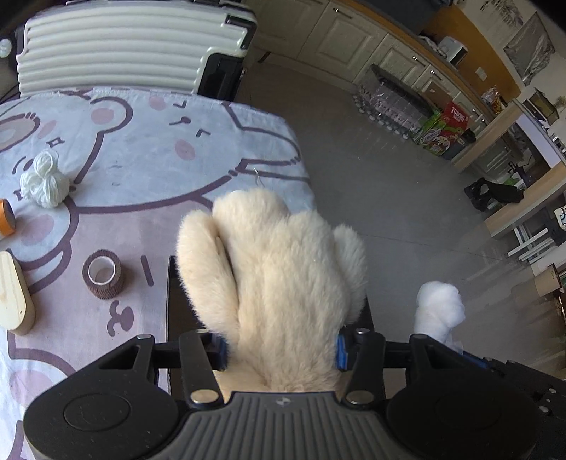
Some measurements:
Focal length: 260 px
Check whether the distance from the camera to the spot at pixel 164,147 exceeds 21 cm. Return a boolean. true
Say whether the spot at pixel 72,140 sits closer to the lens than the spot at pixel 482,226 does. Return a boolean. true
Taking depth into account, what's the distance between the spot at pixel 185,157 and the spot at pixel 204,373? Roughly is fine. approx. 34 cm
